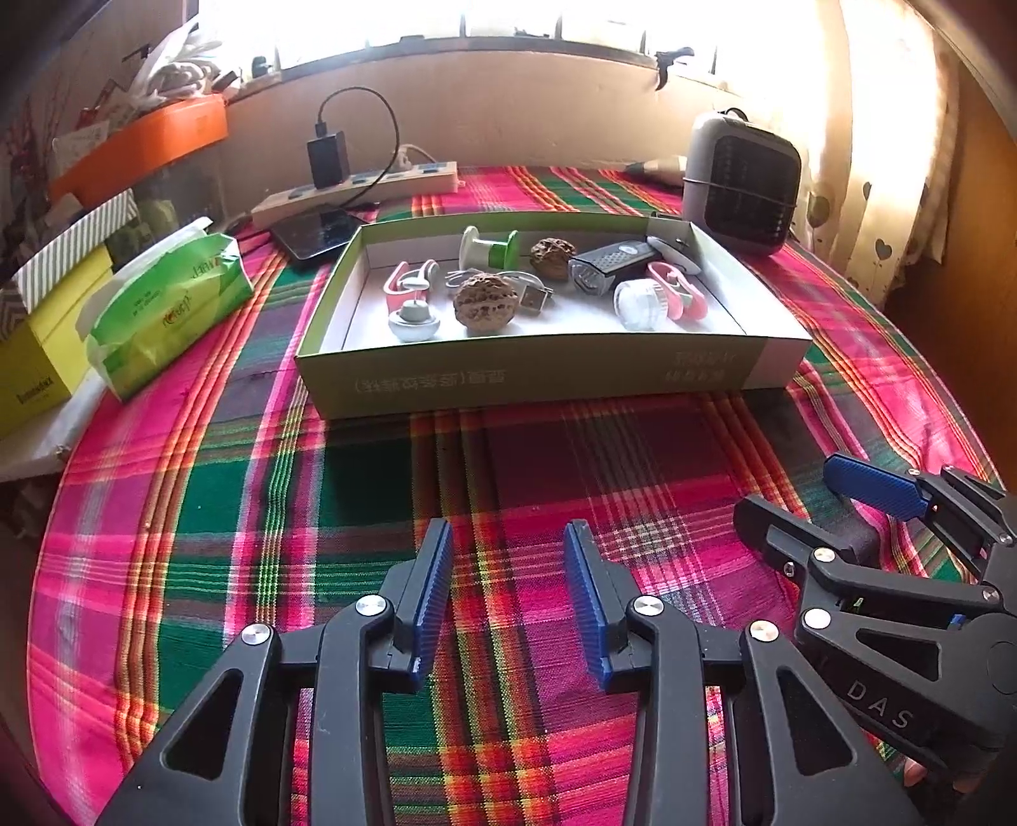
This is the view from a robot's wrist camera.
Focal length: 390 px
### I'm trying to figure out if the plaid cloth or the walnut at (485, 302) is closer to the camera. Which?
The plaid cloth

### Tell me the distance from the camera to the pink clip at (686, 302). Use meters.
0.210 meters

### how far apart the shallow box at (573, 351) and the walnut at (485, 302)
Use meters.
0.057 meters

